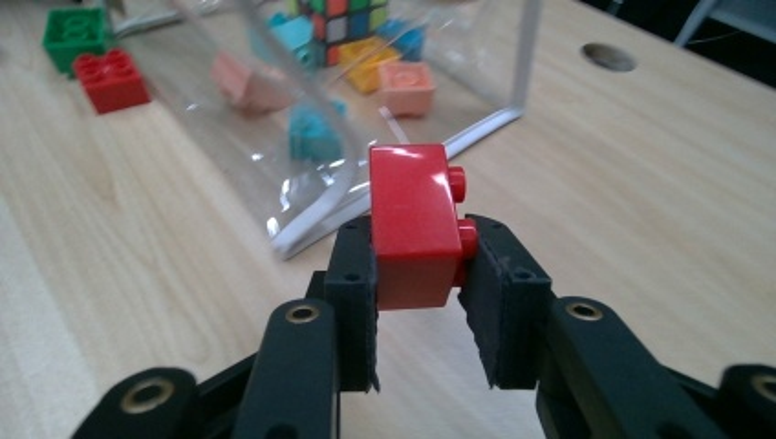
[request] 10 mm wide hole, the small red brick @ 112,79 pass or not
[reply] No
[request] What distance separates the small red brick @ 112,79 from the green brick @ 75,33?
[reply] 56 mm
[request] Estimate depth: the green brick @ 75,33.
[reply] 256 mm
